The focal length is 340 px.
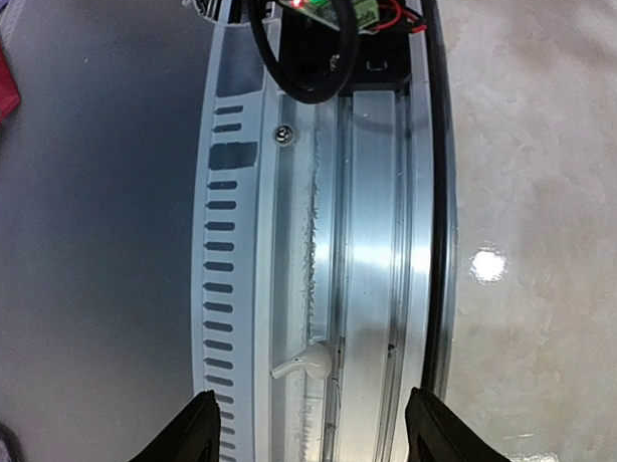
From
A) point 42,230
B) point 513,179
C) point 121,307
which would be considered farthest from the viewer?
point 42,230

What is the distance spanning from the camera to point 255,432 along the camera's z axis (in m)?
0.17

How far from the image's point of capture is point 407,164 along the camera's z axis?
0.527 ft

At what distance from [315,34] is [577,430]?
0.27 m

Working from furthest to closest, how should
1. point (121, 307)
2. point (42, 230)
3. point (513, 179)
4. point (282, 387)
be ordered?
point (42, 230), point (121, 307), point (282, 387), point (513, 179)

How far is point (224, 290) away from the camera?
7.10 inches

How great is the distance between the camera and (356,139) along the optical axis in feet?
0.55

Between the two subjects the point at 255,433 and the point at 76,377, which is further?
the point at 76,377

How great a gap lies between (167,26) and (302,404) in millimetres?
259

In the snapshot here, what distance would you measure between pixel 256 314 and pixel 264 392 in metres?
0.04

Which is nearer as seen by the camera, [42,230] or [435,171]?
[435,171]

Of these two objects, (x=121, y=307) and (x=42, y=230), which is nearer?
(x=121, y=307)

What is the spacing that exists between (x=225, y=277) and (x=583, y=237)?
19.2 centimetres

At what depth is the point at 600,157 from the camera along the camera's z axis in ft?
0.44

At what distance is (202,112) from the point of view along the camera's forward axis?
0.618 ft

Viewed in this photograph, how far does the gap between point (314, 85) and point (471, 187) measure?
0.310ft

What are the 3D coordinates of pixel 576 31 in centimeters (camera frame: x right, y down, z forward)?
(16.0, -11.9, 13.6)

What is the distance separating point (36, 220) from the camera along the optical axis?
229 mm

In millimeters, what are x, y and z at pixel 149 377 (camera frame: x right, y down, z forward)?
(-104, 95, 193)

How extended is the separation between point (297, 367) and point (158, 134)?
16.1 cm

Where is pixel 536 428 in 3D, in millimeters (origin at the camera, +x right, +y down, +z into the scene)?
(124, 107, 136)

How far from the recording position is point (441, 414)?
7.4 centimetres

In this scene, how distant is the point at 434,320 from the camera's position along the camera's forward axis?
0.507 ft
